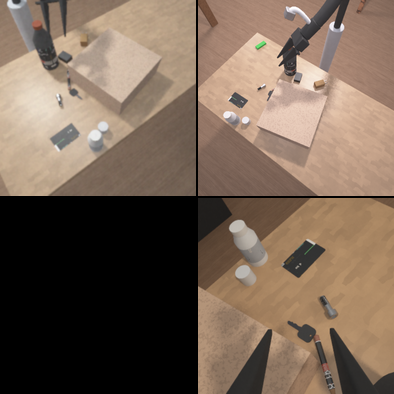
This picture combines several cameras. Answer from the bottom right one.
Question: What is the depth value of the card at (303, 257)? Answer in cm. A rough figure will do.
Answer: 45 cm from the camera.

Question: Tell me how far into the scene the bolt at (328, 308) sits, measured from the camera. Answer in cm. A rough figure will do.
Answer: Somewhere near 37 cm.

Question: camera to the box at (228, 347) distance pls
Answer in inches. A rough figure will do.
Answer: Somewhere near 12 in.

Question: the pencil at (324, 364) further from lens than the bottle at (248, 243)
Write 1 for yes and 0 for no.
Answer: 0

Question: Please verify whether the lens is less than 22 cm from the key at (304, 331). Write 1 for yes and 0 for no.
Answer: 0

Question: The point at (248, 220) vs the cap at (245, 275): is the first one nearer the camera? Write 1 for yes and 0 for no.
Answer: 0

